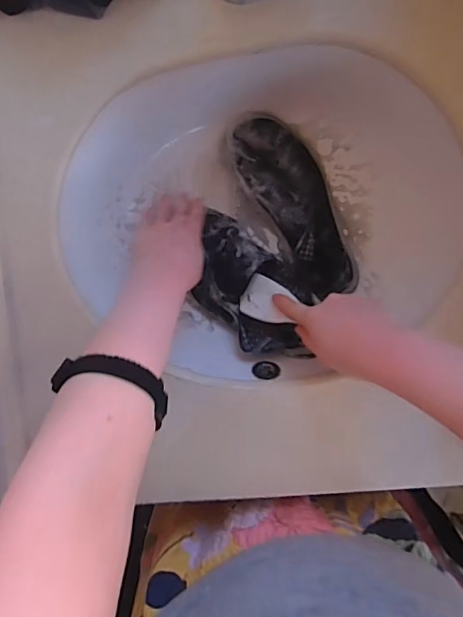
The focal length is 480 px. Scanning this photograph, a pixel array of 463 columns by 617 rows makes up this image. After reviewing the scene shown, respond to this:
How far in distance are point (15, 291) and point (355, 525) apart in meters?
0.407

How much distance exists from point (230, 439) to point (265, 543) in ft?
0.313

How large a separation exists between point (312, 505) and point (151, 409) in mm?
259

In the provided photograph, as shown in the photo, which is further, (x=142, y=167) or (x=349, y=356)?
(x=142, y=167)

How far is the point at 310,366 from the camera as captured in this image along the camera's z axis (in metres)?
0.537

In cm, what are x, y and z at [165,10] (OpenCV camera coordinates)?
(-6.5, -29.5, 44.6)

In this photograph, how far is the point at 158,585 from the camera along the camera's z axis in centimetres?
50.3

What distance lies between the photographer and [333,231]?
1.992ft

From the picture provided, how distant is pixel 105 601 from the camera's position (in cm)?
28.1

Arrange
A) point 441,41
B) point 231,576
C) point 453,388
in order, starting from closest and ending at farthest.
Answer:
1. point 453,388
2. point 231,576
3. point 441,41

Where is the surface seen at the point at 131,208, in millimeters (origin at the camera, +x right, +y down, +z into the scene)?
(-130, -132, 606)

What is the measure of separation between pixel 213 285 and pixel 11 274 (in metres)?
0.232

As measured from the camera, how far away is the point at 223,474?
50.9 cm

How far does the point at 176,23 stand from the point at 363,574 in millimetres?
514

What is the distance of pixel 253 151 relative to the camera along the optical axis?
2.045 ft

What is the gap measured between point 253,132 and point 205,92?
0.268 ft

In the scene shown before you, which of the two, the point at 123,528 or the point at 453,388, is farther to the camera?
the point at 453,388

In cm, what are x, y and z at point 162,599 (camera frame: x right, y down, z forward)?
(-6.8, 27.5, 48.5)

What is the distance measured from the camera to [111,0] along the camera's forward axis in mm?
439

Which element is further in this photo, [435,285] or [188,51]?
[435,285]

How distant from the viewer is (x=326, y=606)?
0.385m

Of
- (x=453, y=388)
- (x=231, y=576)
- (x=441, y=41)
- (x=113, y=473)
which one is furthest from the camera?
(x=441, y=41)

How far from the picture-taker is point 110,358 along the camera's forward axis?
36.3 cm
